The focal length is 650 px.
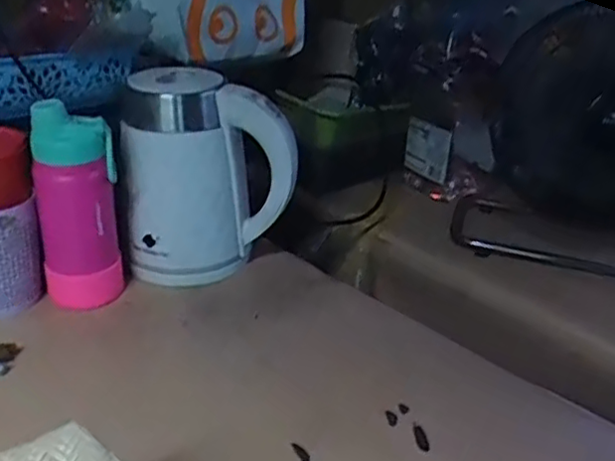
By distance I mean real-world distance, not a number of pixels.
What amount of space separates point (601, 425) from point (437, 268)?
1.095 ft

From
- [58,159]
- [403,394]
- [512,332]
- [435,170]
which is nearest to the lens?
[403,394]

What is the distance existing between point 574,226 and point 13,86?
724 millimetres

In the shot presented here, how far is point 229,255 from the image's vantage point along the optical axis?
2.444 ft

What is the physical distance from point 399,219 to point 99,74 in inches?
18.13

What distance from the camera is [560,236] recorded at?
93.4 centimetres

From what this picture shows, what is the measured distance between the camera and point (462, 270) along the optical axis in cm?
84.0

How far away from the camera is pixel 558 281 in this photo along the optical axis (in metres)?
0.803

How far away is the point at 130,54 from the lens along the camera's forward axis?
77.2 cm

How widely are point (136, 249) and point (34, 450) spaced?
370 millimetres

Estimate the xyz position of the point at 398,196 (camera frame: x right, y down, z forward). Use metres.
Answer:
(0.142, -0.053, 1.014)

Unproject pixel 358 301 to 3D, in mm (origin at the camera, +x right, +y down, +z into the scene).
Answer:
(56, 78, 719)

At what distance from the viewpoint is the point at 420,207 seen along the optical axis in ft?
3.328

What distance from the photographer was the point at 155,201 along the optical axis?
0.703m

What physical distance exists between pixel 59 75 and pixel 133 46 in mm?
100

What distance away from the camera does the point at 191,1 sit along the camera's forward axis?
780mm

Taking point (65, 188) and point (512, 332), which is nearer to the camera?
point (65, 188)

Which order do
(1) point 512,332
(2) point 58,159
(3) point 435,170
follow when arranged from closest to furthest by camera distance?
(2) point 58,159 → (1) point 512,332 → (3) point 435,170

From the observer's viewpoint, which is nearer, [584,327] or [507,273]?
[584,327]

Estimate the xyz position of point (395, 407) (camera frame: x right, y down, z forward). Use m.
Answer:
(0.076, 0.152, 0.562)

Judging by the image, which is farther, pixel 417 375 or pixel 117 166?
pixel 117 166

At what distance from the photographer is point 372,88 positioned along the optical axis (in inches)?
40.80

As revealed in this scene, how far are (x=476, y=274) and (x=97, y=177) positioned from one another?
463 mm
